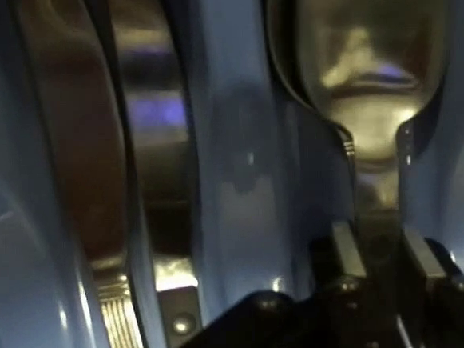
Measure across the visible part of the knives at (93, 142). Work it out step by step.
Physical size ≈ 2.0 cm
Endpoints: (50, 154), (124, 135)
Size in the image = √((124 - 50)² + (154 - 135)²) = 76 px
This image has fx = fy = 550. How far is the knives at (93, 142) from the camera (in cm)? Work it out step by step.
Distance from the camera = focal length · physical size / size in the image = 550 · 2.0 / 76 = 14.5 cm
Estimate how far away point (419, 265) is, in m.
0.138
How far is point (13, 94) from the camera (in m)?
0.140
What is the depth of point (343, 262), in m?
0.135
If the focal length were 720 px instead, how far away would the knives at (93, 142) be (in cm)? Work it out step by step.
Distance from the camera = focal length · physical size / size in the image = 720 · 2.0 / 76 = 18.9 cm
